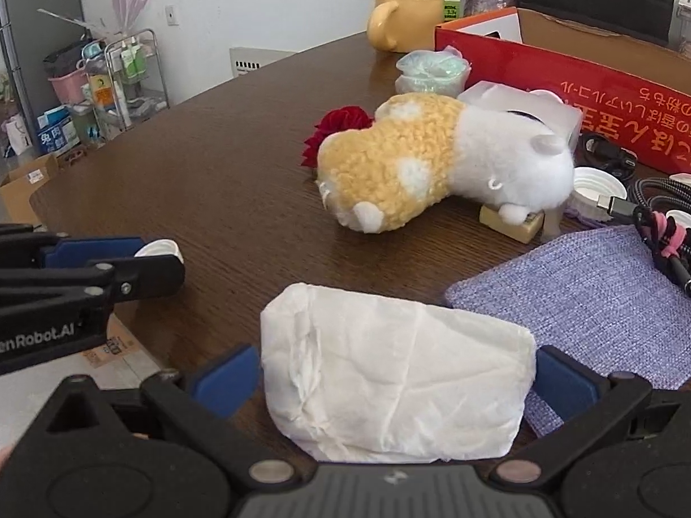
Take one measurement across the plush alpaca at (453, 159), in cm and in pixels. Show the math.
Physical size ~ 12.6 cm
Opposite edges: (317, 167), (570, 153)
Size in pixels = sqrt((570 - 317)**2 + (167 - 153)**2) = 253 px
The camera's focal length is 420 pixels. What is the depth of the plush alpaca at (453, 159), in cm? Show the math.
Depth = focal length * physical size / size in pixels = 420 * 12.6 / 253 = 20.9 cm
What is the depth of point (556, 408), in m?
0.11
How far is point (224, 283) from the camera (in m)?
0.20
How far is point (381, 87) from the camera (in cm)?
40.5
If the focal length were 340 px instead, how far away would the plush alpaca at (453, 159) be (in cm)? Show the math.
Depth = focal length * physical size / size in pixels = 340 * 12.6 / 253 = 16.9 cm
